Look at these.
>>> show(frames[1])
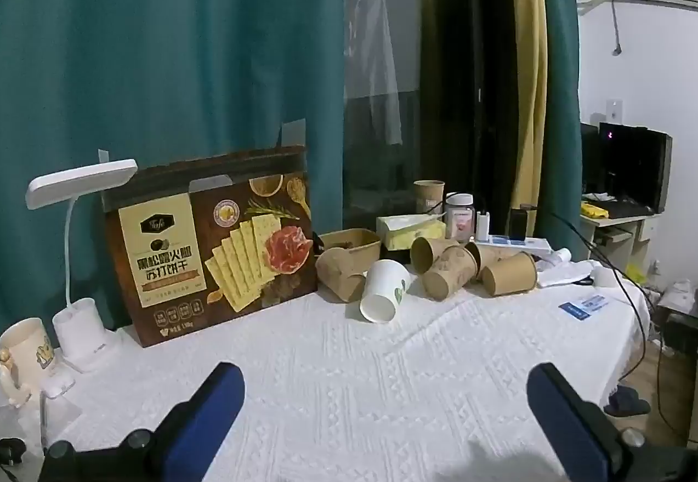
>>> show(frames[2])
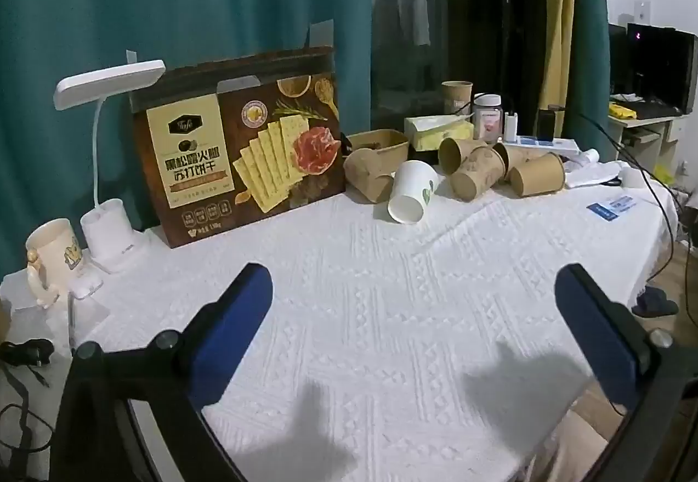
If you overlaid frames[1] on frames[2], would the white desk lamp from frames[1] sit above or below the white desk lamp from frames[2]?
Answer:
below
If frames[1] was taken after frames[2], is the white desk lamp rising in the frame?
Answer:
no
